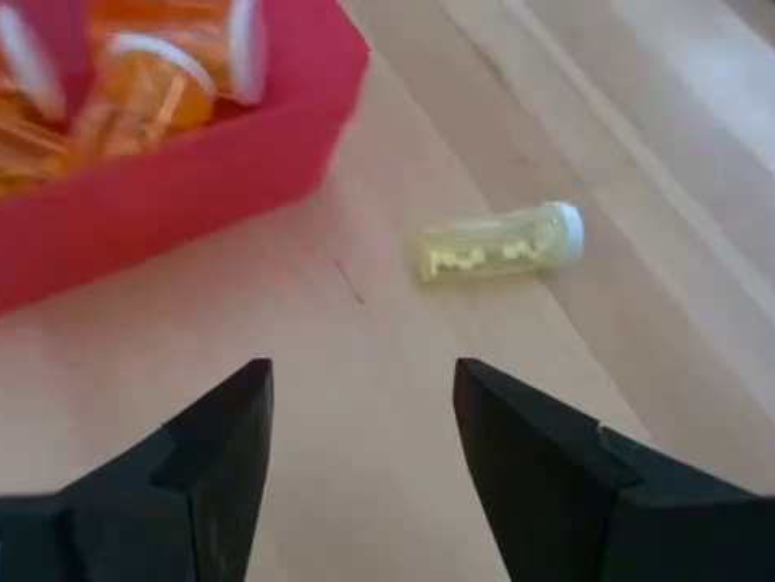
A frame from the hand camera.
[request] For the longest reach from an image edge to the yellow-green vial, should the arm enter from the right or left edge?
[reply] left
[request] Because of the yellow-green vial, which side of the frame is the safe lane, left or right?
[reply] left
